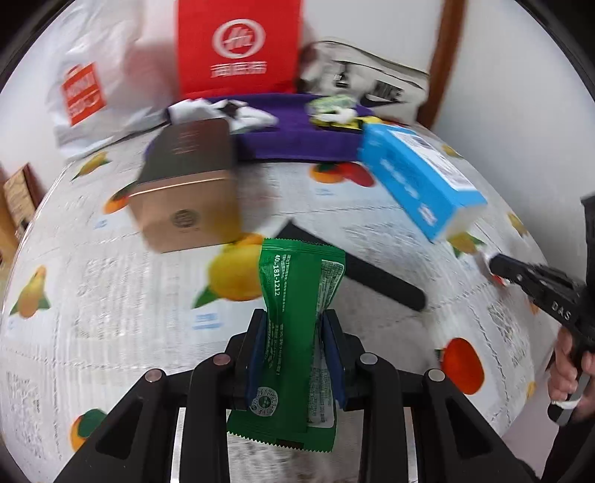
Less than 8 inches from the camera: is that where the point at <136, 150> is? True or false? false
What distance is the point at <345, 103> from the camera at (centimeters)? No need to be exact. 33 centimeters.
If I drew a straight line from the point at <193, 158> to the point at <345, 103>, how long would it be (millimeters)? About 322 millimeters.
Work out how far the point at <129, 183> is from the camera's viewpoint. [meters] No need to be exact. Estimated at 0.22 meters.
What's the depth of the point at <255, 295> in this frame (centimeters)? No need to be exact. I'd estimate 15 centimeters.
